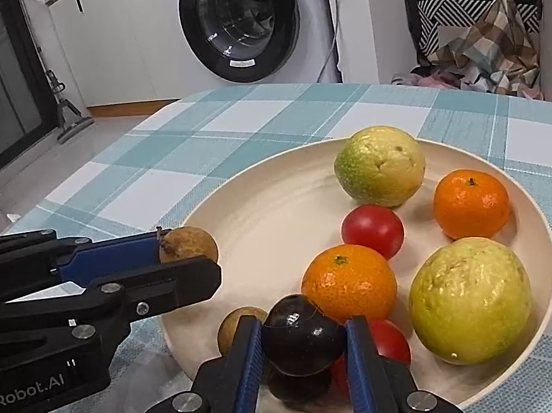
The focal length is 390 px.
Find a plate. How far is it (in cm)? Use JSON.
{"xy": [282, 210], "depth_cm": 24.7}
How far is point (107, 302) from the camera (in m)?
0.11
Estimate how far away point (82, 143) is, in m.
1.84
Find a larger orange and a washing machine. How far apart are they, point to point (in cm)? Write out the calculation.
Larger orange: pixel (348, 281), depth ≈ 15.0 cm
Washing machine: pixel (246, 2), depth ≈ 130.8 cm
Gap in the image plane ≈ 96.1 cm
Depth gap = 130.8 - 15.0 = 115.8 cm
Straight-line distance = √(gap in the image plane² + depth gap²) = √(96.1² + 115.8²) = 150.5 cm
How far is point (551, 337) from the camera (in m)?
0.15
